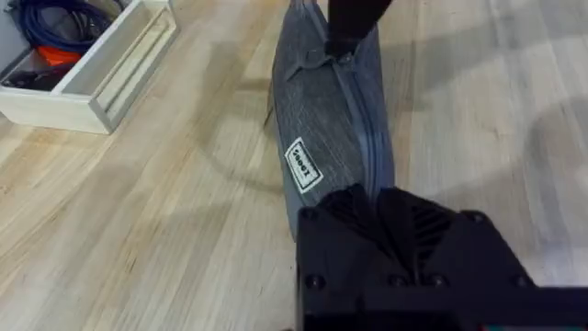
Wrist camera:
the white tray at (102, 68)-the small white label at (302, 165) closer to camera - The small white label.
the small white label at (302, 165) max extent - 1.4 inches.
